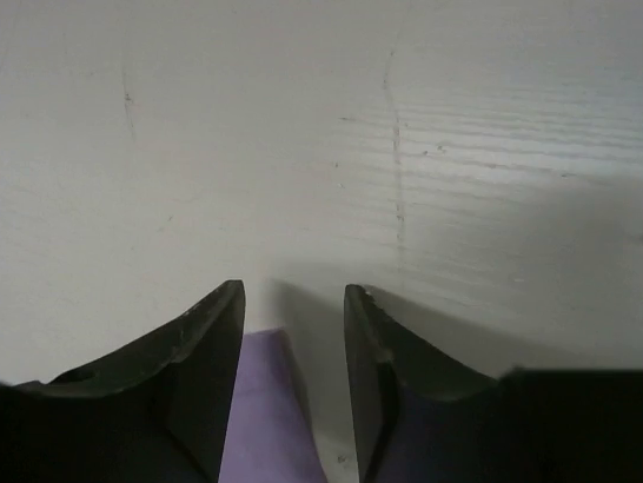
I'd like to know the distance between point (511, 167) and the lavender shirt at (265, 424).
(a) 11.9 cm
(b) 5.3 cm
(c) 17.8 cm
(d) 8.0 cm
(a)
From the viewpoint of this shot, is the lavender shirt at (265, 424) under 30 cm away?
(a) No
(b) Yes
(b)
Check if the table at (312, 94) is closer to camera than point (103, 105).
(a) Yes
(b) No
(a)
